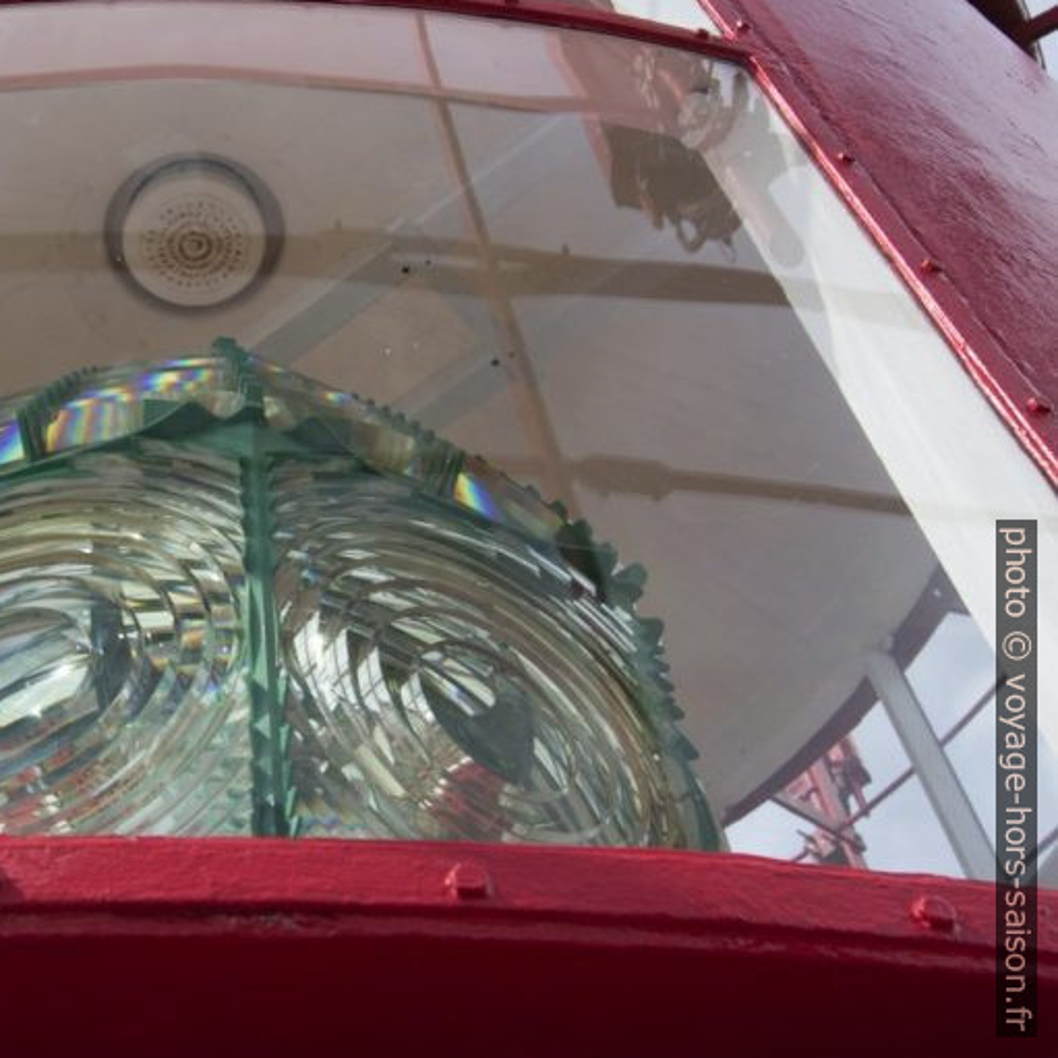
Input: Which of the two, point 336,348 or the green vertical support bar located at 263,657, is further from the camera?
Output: Point 336,348 is further away.
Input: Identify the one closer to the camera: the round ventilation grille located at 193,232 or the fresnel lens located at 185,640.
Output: That would be the fresnel lens.
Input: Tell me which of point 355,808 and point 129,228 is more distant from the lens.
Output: Point 129,228, I'd say.
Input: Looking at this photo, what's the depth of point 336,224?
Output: That's 361 centimetres.
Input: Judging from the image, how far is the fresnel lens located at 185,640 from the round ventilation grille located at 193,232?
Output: Around 171 centimetres.
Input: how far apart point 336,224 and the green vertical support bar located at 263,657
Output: Around 163 centimetres, point to point.
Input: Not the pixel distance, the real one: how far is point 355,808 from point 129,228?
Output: That's roughly 189 centimetres.
